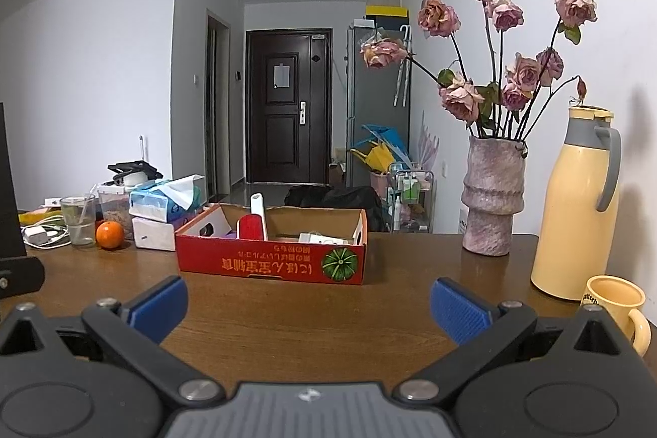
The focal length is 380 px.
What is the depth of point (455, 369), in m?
0.062
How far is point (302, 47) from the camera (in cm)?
474.0
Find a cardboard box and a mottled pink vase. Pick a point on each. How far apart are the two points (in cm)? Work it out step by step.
Cardboard box: at (204, 247), depth ≈ 61.4 cm
Mottled pink vase: at (495, 174), depth ≈ 66.1 cm
Offset across the image ≈ 55.0 cm
Depth offset = 66.1 − 61.4 = 4.7 cm
Distance = √(offset across the image² + depth offset²) = √(55.0² + 4.7²) = 55.2 cm
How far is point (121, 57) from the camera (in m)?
2.770
